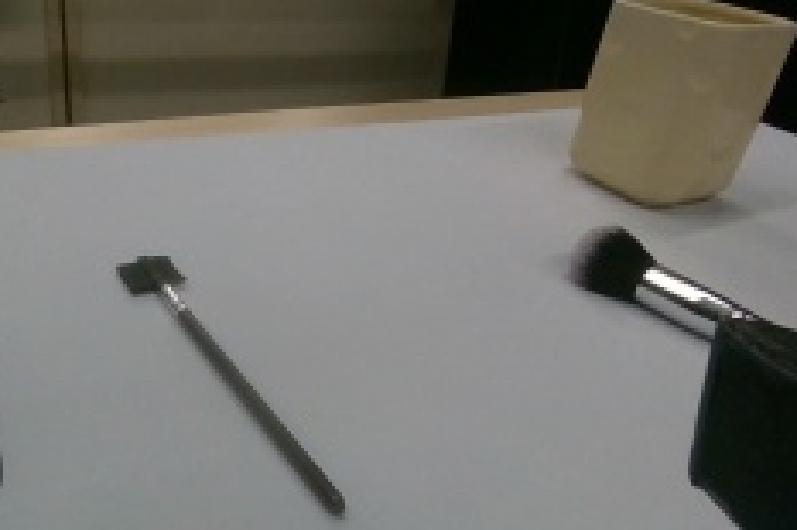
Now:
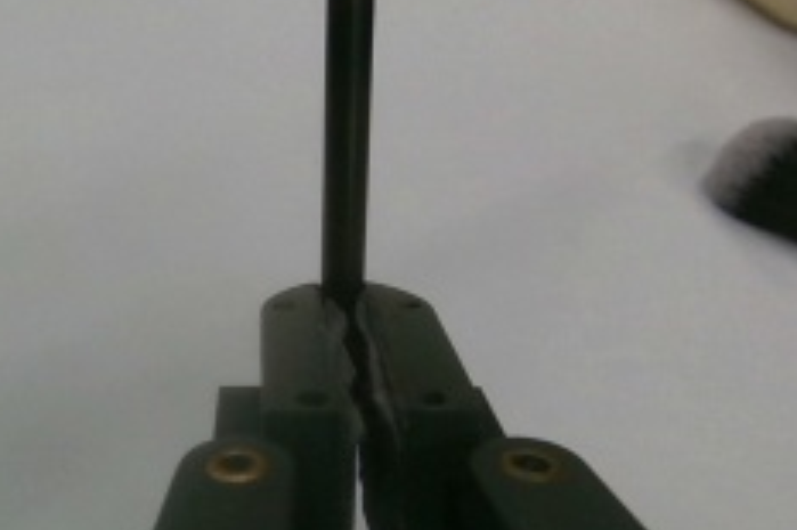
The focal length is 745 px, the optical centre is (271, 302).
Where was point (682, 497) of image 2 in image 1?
[531, 410]
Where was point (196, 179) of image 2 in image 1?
[225, 260]
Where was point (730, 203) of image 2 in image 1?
[582, 279]
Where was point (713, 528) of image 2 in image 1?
[551, 425]
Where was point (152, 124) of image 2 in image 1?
[200, 236]
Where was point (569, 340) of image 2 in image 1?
[461, 338]
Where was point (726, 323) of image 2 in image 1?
[575, 336]
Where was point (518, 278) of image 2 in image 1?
[430, 310]
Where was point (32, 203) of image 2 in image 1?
[124, 266]
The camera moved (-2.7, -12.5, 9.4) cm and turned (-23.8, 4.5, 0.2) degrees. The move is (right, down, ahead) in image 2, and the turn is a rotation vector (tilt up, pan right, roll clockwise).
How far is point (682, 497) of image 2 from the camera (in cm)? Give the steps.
Same point in image 1: (531, 410)
Lens distortion: small
Without the rotation = (531, 410) rotated by (23.8, -4.5, -0.2) degrees = (472, 95)
Shift in y = 95 - 497 = -402 px
Pixels from centre = 95 - 302 = -207 px
Depth = (focal length · move down - pixels from centre · move ahead) / shift = (745 · (-12.5) - (-207) · 9.4) / (-402) = (-9312.5 - (-1945.8)) / (-402) = -7366.7 / (-402) = 18.3 cm
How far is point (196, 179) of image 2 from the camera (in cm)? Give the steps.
Same point in image 1: (225, 260)
Lens distortion: small
Without the rotation = (225, 260) rotated by (23.8, -4.5, -0.2) degrees = (155, -80)
Shift in y = -80 - 179 = -259 px
Pixels from centre = -80 - 302 = -382 px
Depth = (focal length · move down - pixels from centre · move ahead) / shift = (745 · (-12.5) - (-382) · 9.4) / (-259) = (-9312.5 - (-3590.8)) / (-259) = -5721.7 / (-259) = 22.1 cm
